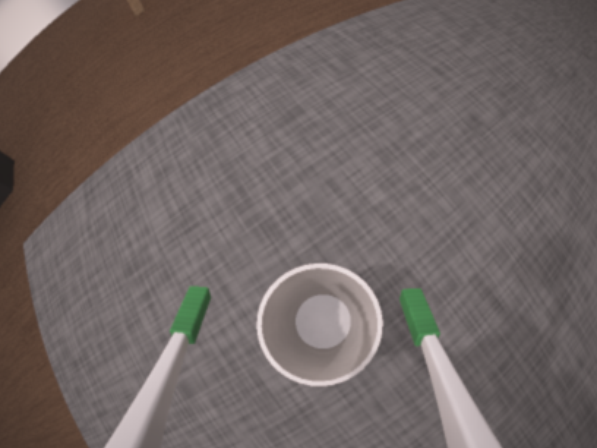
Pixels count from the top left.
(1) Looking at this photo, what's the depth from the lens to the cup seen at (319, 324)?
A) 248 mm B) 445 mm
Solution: A
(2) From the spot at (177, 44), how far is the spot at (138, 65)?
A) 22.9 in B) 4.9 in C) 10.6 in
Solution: C
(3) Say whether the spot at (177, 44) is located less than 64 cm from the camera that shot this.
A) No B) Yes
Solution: A
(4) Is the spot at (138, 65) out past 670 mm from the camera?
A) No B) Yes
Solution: B
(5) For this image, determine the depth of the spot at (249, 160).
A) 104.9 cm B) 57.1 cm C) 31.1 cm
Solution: C
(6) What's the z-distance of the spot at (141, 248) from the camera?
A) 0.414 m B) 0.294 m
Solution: B
